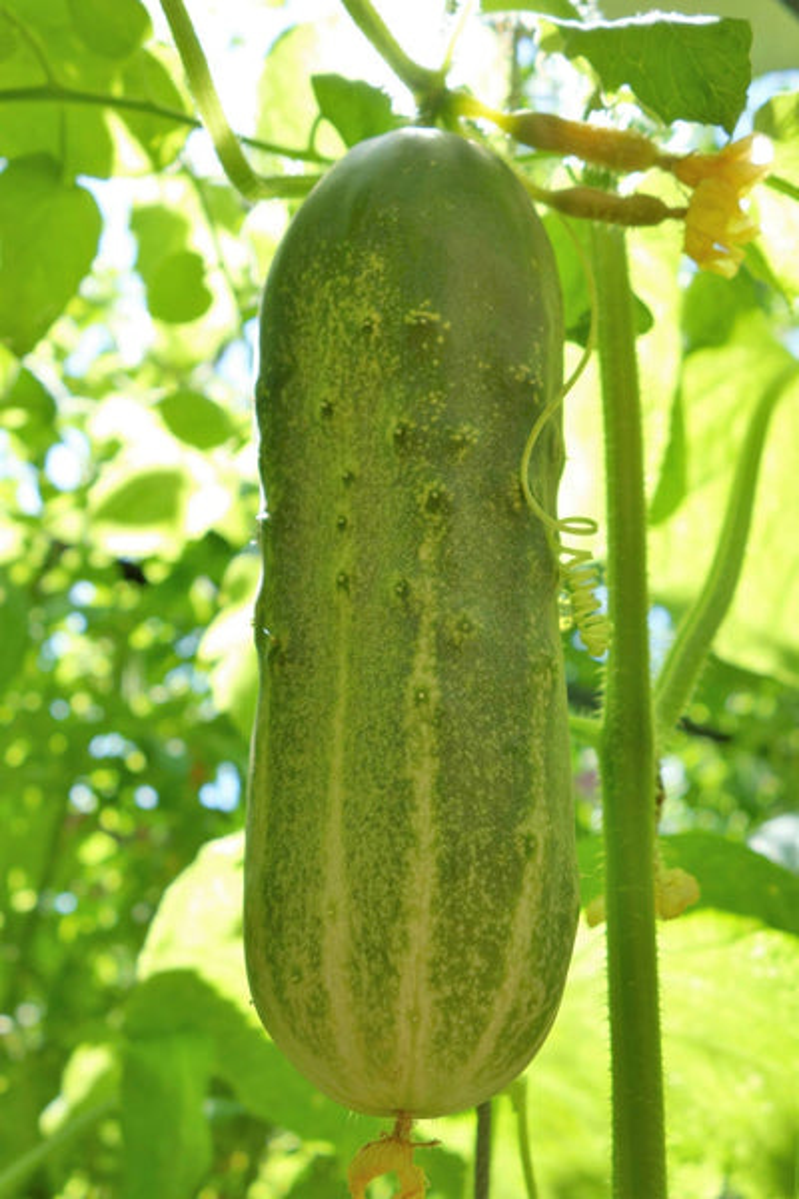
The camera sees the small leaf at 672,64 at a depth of 0.303 m.
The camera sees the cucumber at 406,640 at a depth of 0.287 m.
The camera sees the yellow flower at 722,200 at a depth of 0.314 m.
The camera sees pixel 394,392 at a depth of 0.297 m.
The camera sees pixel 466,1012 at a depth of 0.280 m.
